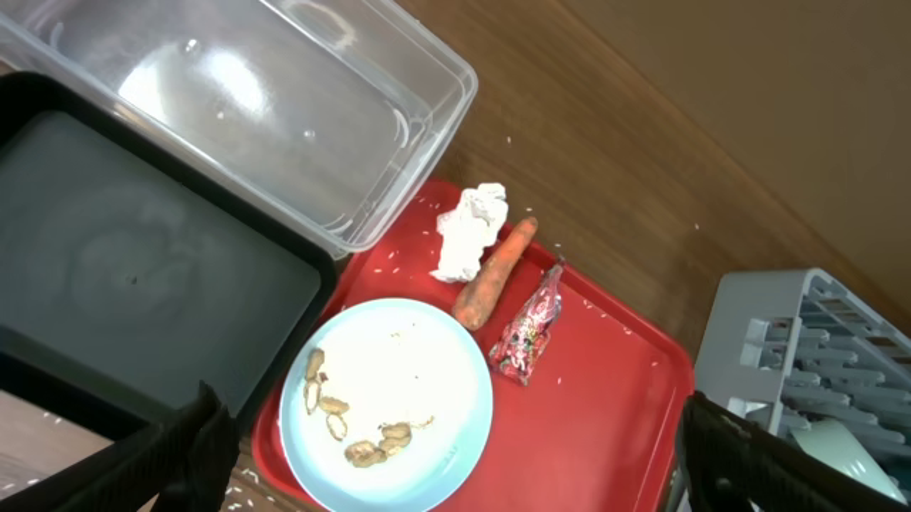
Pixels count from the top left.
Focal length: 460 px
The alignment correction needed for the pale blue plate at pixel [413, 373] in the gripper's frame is 0.04 m left and 0.21 m down.
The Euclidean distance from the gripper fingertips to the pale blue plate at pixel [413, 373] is 0.33 m.
